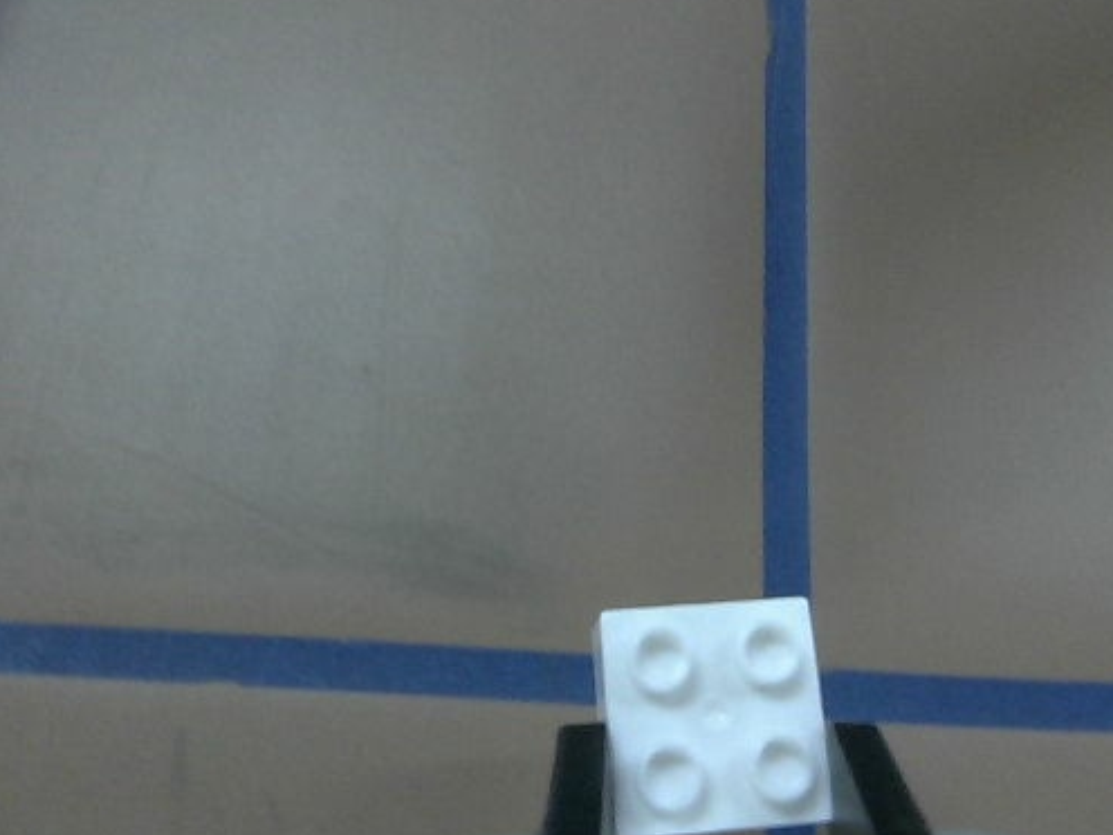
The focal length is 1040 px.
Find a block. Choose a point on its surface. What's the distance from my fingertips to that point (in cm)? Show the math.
Where the fingertips would meet: at (718, 791), depth: about 16.0 cm
Block: at (710, 690), depth: about 15.2 cm
Forward = object depth - fingertip depth = 15.2 - 16.0 = -0.8 cm
Right of the fingertips: about -0.2 cm
Down from the fingertips: about -1.8 cm
Straight-line distance = sqrt(forward^2 + right^2 + down^2) = sqrt((-0.8)^2 + (-0.2)^2 + (-1.8)^2) = 2.0 cm
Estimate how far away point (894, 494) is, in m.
0.226
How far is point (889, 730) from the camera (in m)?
0.211
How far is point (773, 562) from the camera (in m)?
0.220
